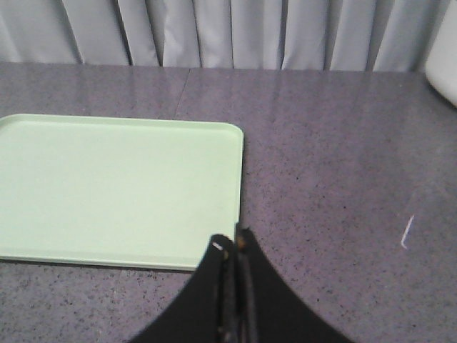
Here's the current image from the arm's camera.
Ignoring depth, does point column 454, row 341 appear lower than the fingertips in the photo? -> Yes.
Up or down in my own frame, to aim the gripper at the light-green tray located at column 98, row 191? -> Down.
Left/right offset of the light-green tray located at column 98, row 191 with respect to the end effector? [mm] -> Left by 159 millimetres.
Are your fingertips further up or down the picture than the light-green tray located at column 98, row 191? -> Down.
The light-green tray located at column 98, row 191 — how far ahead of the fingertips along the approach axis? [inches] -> 11.4 inches.
